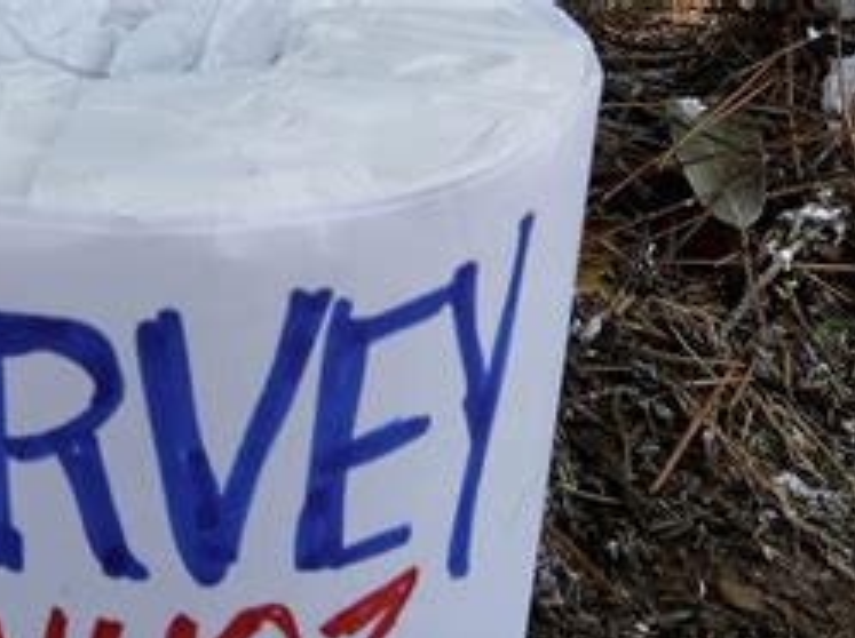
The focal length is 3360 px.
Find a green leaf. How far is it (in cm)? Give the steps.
Position in the image: (722, 166)
Opposite edges: (678, 101), (757, 221)
Size in the image = sqrt((757 - 678)^2 + (221 - 101)^2) = 144 px
True size: about 2.4 cm
Distance from the camera = focal length * true size / size in the image = 3360 * 2.4 / 144 = 56.0 cm
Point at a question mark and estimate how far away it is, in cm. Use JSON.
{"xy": [375, 629], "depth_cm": 39.9}
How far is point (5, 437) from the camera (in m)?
0.380
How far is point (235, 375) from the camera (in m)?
0.378
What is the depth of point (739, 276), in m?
0.541
